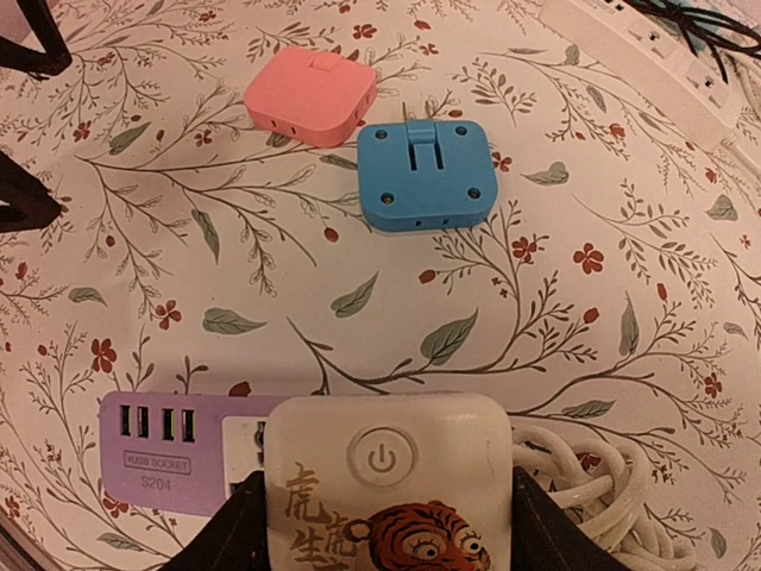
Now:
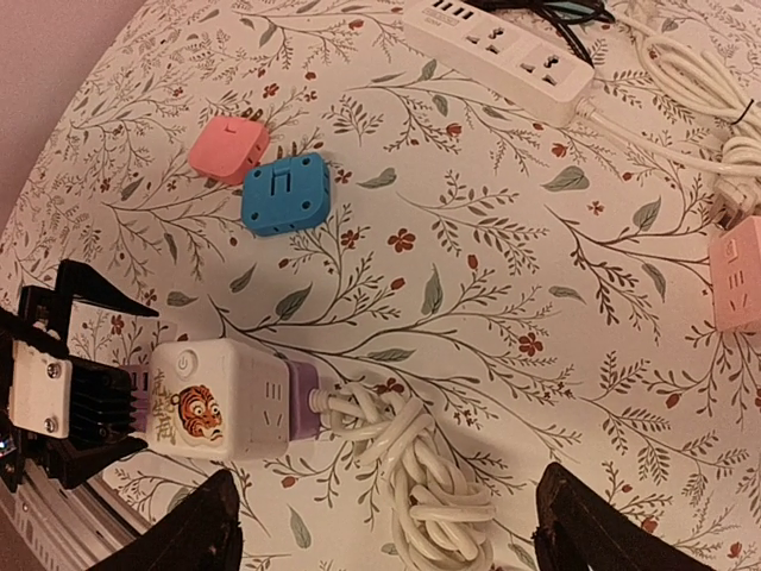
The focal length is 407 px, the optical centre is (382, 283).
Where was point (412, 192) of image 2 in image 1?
[589, 197]
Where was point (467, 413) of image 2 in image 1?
[664, 468]
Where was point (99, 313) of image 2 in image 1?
[68, 332]
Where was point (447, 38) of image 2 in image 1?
[610, 26]
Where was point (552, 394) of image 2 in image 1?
[728, 436]
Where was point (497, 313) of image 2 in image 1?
[687, 352]
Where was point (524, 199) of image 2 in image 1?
[694, 224]
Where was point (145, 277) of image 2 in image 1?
[156, 280]
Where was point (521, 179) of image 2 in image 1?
[688, 201]
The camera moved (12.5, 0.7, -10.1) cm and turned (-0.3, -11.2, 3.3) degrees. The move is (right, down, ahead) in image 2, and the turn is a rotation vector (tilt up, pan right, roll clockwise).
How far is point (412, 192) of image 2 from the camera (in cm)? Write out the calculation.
Match in image 1: (589, 197)
Lens distortion: too large to triangulate
Depth by eye ≈ 27.3 cm
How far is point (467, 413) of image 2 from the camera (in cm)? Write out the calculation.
Match in image 1: (664, 468)
Lens distortion: too large to triangulate
Depth by eye ≈ 22.8 cm
